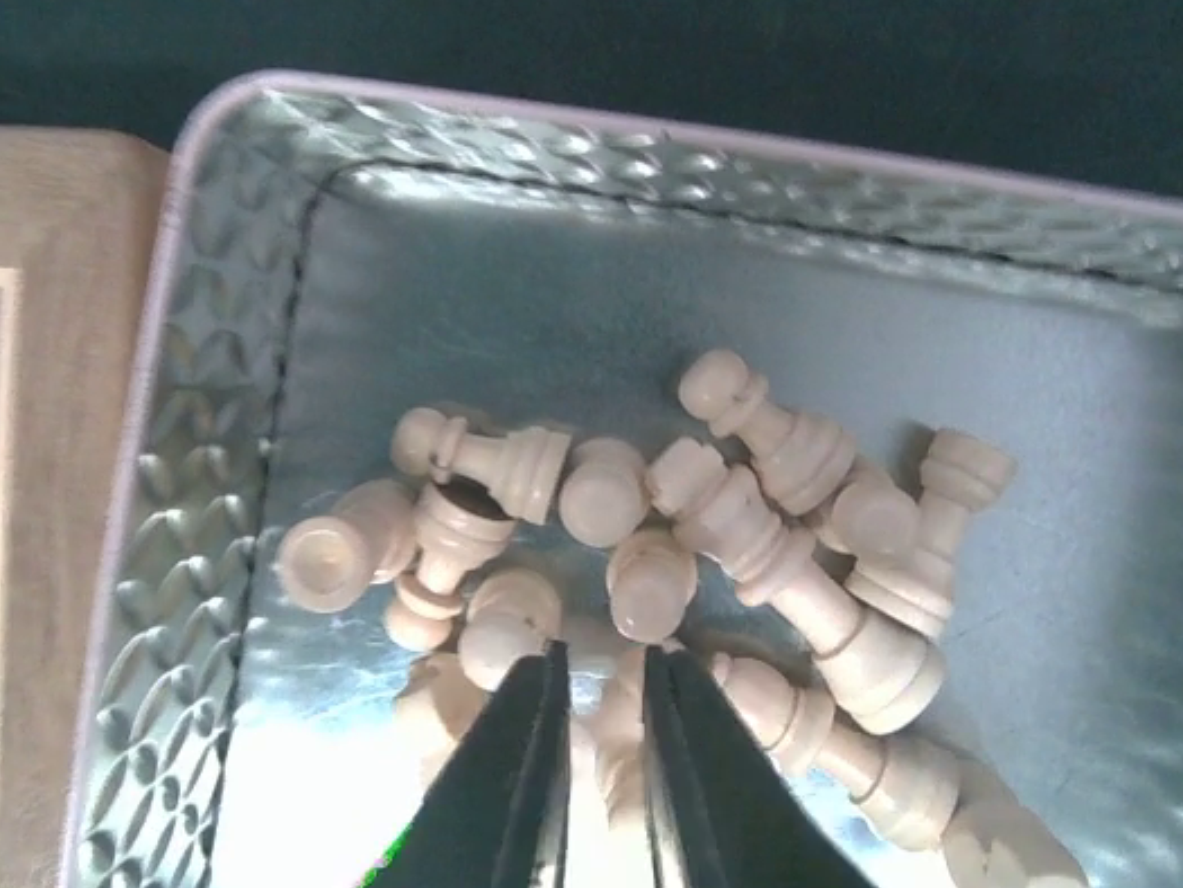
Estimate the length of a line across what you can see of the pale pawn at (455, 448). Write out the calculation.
Actual size ≈ 2.8 cm
Opposite edges: (395, 429), (558, 481)
Apparent size = √((558 − 395)² + (481 − 429)²) = 171 px
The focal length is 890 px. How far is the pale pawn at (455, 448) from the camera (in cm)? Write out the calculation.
Distance from the camera = focal length × actual size ÷ apparent size = 890 × 2.8 ÷ 171 = 14.6 cm
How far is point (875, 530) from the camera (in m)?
0.13
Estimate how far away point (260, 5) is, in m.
0.16
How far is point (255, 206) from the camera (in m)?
0.13
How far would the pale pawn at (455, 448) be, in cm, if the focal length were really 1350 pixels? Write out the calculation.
Distance from the camera = focal length × actual size ÷ apparent size = 1350 × 2.8 ÷ 171 = 22.1 cm
